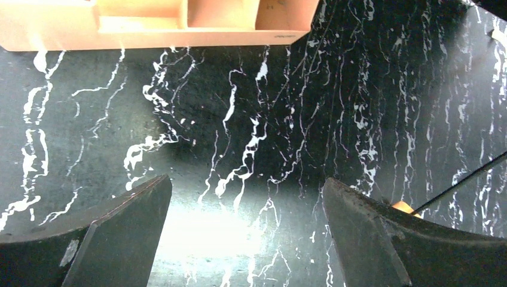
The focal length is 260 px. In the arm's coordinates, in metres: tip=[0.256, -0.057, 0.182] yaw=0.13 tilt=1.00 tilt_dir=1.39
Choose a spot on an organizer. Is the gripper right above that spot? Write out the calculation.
Organizer: at (49, 25)
Where the gripper would land: (184, 167)
Gap right in the image ≈ -0.122 m
Gap up in the image ≈ 0.118 m
Image right, in the arm's axes = (cos(yaw), sin(yaw)) = (cos(0.13), sin(0.13)) = (0.992, 0.130)
Image up, in the arm's axes = (-sin(yaw), cos(yaw)) = (-0.130, 0.992)
Move = gap right · image right + gap up · image up = -0.122 · (0.992, 0.130) + 0.118 · (-0.130, 0.992) = (-0.136, 0.101) m
Target = tip + move = (0.256, -0.057) + (-0.136, 0.101) = (0.120, 0.044) m
Distance to move = √((-0.136)² + 0.101²) = 0.169 m
Lined up (within 0.02 m)? 0.169 ≥ 0.02, so no
